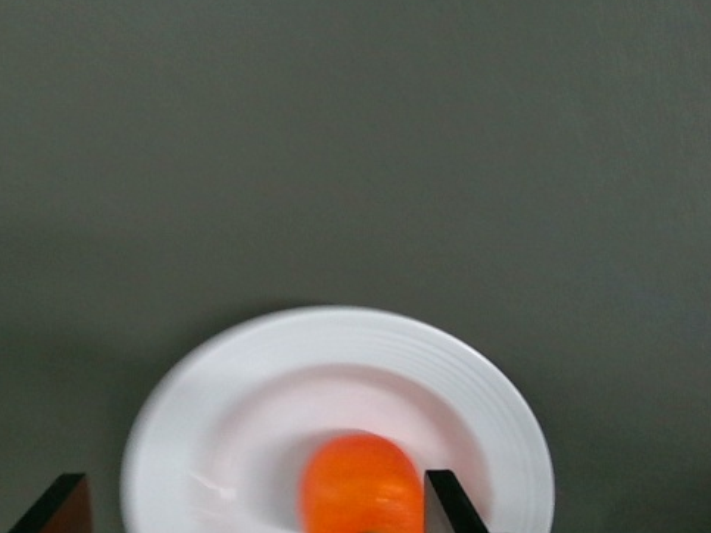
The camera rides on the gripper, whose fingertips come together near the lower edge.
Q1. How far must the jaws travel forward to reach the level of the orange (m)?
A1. To be level with the orange, the gripper must still advance 0.108 meters.

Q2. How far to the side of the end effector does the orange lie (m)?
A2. To be in line with the orange, the fingertips should slide 0.042 meters right.

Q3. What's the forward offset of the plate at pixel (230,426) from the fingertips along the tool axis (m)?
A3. In the gripper's forward direction, the gap from the tips to the plate measures 0.146 meters.

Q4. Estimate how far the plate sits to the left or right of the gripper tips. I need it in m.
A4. To line the gripper up with the plate, it needs to move 0.026 meters left.

